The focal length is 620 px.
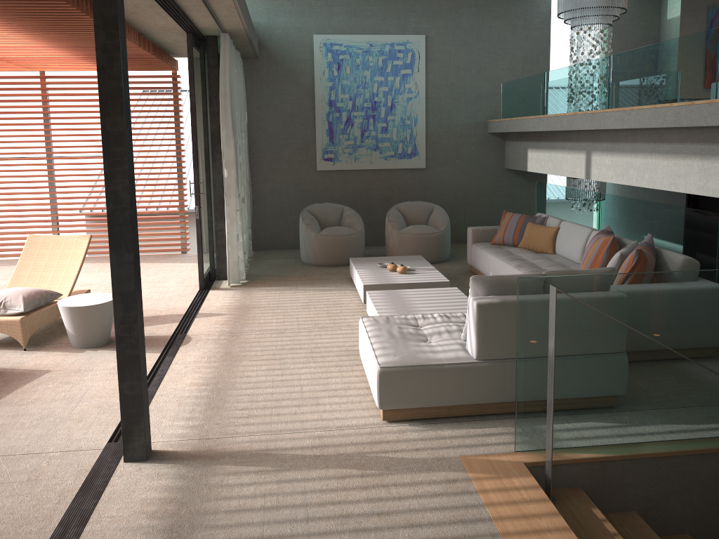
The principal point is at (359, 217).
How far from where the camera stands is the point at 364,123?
9.63 metres

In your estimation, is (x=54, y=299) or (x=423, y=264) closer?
(x=54, y=299)

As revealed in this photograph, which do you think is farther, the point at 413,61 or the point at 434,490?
the point at 413,61

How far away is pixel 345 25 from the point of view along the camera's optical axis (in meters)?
9.45

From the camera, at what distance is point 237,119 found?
7640 mm

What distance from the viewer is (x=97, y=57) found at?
3092mm

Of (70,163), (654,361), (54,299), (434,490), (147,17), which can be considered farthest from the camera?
(70,163)

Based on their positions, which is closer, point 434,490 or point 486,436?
point 434,490

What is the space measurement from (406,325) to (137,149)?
11.7m

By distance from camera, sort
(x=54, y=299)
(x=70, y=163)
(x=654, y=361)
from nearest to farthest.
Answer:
1. (x=654, y=361)
2. (x=54, y=299)
3. (x=70, y=163)

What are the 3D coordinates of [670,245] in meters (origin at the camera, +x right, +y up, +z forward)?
(3.26, -0.30, 6.52)

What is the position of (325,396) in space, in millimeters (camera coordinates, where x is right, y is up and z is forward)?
(-229, -1209, 4178)

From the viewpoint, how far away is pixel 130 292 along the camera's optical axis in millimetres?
3253

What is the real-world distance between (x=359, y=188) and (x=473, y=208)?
1892 mm

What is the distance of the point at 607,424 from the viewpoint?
3453 millimetres

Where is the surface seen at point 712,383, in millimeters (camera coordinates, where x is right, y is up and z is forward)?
(1986, -935, 3492)

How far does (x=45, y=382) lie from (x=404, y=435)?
274cm

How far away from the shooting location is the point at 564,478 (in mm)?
3345

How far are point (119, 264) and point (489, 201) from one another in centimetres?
761

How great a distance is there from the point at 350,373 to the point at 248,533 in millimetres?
1916

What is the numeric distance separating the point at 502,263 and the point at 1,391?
470 centimetres

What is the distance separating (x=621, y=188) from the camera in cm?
963

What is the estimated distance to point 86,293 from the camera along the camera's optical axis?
559 cm
